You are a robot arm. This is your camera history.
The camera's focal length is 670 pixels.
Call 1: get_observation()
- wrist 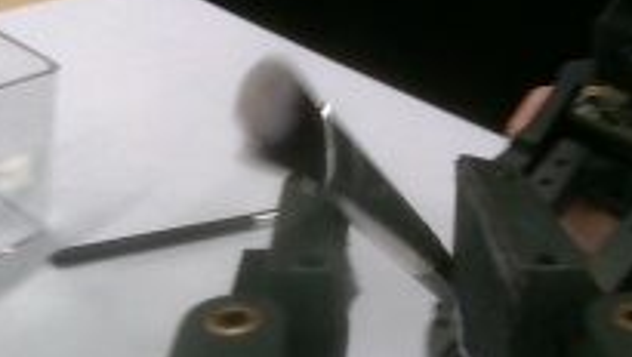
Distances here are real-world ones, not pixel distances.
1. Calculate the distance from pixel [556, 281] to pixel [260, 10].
113.8 centimetres.
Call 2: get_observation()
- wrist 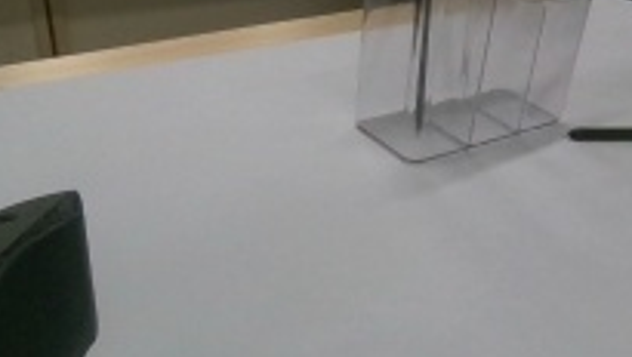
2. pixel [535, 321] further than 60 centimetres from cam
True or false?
False.
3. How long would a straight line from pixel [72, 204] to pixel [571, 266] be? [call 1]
29.9 centimetres.
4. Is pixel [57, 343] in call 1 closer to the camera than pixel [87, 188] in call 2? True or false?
True.
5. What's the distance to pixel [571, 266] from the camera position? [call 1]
7.3 centimetres.
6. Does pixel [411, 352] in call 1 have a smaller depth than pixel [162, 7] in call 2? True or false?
True.
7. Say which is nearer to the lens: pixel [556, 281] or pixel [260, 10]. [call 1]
Pixel [556, 281].
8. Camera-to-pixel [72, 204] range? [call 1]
33.3 centimetres.
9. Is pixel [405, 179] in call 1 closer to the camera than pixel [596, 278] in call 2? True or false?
False.
